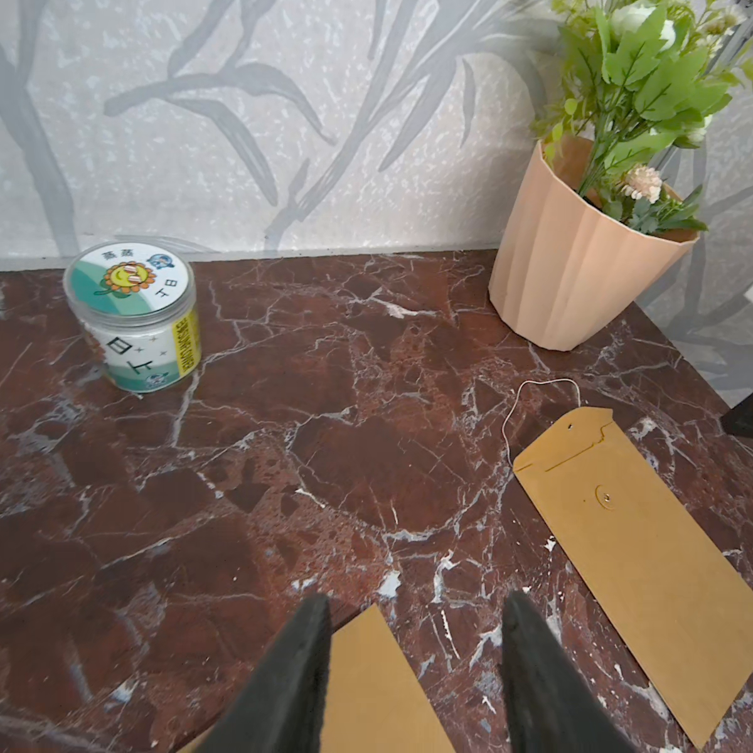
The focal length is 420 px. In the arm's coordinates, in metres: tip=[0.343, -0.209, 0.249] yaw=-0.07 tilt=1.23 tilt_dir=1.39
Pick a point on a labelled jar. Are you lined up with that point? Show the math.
Labelled jar: pixel (135, 312)
Spot straight below the gripper: (303, 724)
Error right in the picture ~ -0.165 m
Error up in the picture ~ 0.210 m
Picture right, in the arm's axes = (cos(yaw), sin(yaw)) = (cos(-0.07), sin(-0.07)) = (0.998, -0.070)
Picture up, in the arm's axes = (-sin(yaw), cos(yaw)) = (0.070, 0.998)
Move = error right * picture right + error up * picture up = -0.165 * (0.998, -0.070) + 0.210 * (0.070, 0.998) = (-0.150, 0.221) m
New position = tip + move = (0.343, -0.209) + (-0.150, 0.221) = (0.193, 0.012) m
Distance to move = sqrt((-0.150)**2 + 0.221**2) = 0.267 m
Lined up (within 0.02 m)? 0.267 >= 0.02, so no
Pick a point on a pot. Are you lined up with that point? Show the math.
Pot: pixel (578, 260)
Spot straight below the gripper: (303, 724)
Error right in the picture ~ 0.210 m
Error up in the picture ~ 0.356 m
Picture right, in the arm's axes = (cos(yaw), sin(yaw)) = (cos(-0.07), sin(-0.07)) = (0.998, -0.070)
Picture up, in the arm's axes = (-sin(yaw), cos(yaw)) = (0.070, 0.998)
Move = error right * picture right + error up * picture up = 0.210 * (0.998, -0.070) + 0.356 * (0.070, 0.998) = (0.234, 0.341) m
New position = tip + move = (0.343, -0.209) + (0.234, 0.341) = (0.577, 0.132) m
Distance to move = sqrt(0.234**2 + 0.341**2) = 0.414 m
Lined up (within 0.02 m)? 0.414 >= 0.02, so no
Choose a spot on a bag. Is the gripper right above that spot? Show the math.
Bag: pixel (643, 555)
Spot straight below the gripper: (303, 724)
Error right in the picture ~ 0.306 m
Error up in the picture ~ 0.129 m
Picture right, in the arm's axes = (cos(yaw), sin(yaw)) = (cos(-0.07), sin(-0.07)) = (0.998, -0.070)
Picture up, in the arm's axes = (-sin(yaw), cos(yaw)) = (0.070, 0.998)
Move = error right * picture right + error up * picture up = 0.306 * (0.998, -0.070) + 0.129 * (0.070, 0.998) = (0.314, 0.107) m
New position = tip + move = (0.343, -0.209) + (0.314, 0.107) = (0.657, -0.102) m
Distance to move = sqrt(0.314**2 + 0.107**2) = 0.332 m
Lined up (within 0.02 m)? 0.332 >= 0.02, so no
